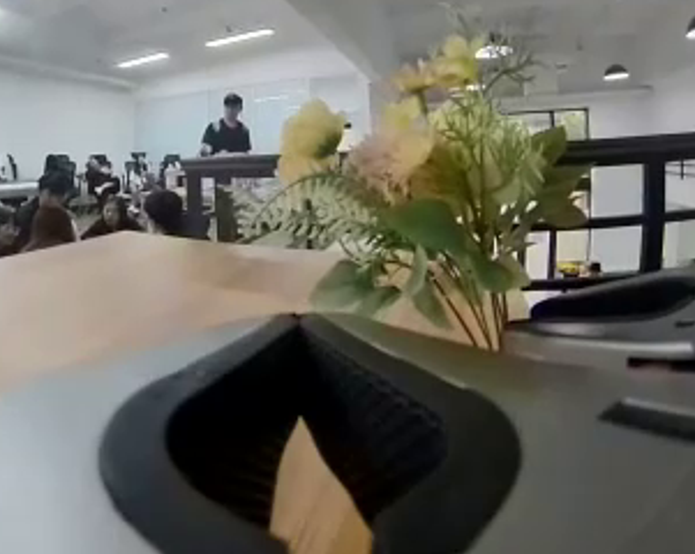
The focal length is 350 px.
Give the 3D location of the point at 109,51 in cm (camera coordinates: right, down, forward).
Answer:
(-380.0, -339.0, 390.6)

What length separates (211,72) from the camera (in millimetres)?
4412

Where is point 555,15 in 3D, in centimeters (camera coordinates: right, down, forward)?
(364.0, -382.5, 431.6)

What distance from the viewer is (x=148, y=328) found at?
497 mm

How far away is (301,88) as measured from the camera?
15.115 ft

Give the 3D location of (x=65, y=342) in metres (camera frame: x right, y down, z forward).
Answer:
(-0.379, 0.122, 0.413)

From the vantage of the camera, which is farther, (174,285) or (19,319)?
(174,285)

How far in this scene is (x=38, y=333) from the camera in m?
0.41

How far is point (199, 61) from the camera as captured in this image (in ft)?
14.27

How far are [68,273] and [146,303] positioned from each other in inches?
11.08

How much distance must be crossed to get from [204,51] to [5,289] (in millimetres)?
5400

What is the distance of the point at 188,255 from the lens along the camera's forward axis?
88.0 cm

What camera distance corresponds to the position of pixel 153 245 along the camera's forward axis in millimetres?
943

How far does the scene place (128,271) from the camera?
2.375 feet

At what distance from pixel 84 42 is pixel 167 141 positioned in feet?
7.51

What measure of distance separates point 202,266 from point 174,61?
5.38m

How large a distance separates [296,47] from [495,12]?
10.684 ft

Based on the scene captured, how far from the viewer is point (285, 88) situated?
15.002ft

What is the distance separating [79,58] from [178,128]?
212.3 centimetres
